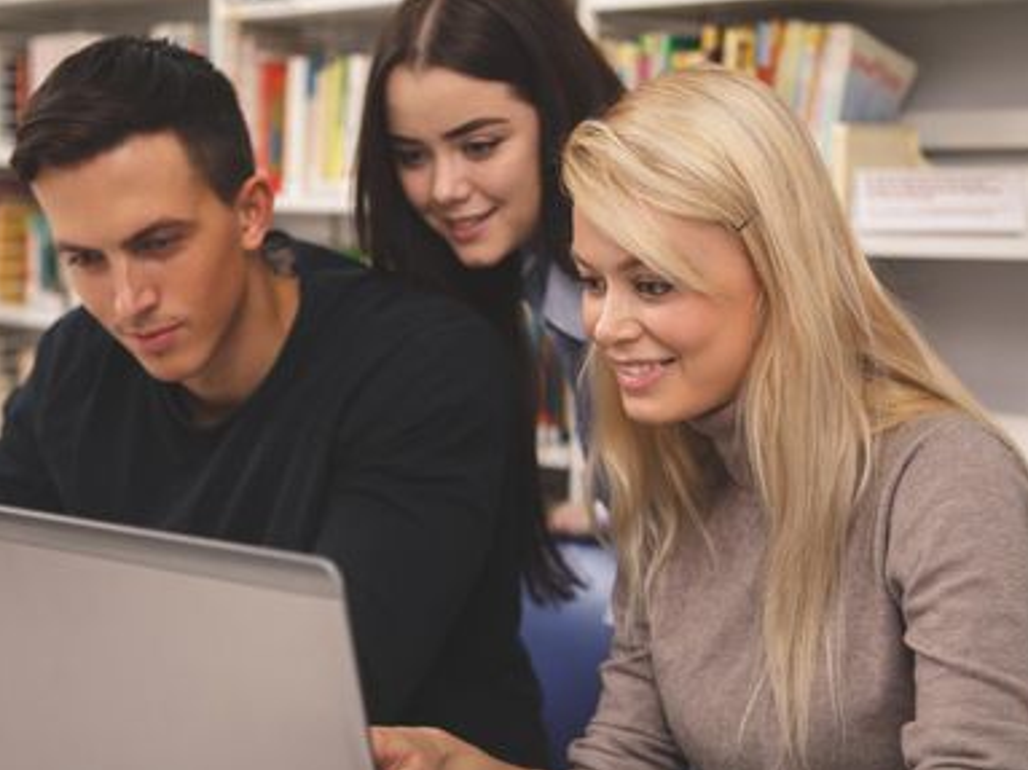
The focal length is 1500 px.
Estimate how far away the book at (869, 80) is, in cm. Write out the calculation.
Edges: (830, 23), (829, 153)
Real span ≈ 18.6 cm
Span in pixels = sqrt((830 - 829)^2 + (153 - 23)^2) = 130 px
Depth = focal length * real span / span in pixels = 1500 * 18.6 / 130 = 214.6 cm
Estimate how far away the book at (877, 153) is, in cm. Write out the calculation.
Edges: (829, 162), (926, 162)
Real span ≈ 13.8 cm
Span in pixels = 926 - 829 = 97 px
Depth = focal length * real span / span in pixels = 1500 * 13.8 / 97 = 213.4 cm
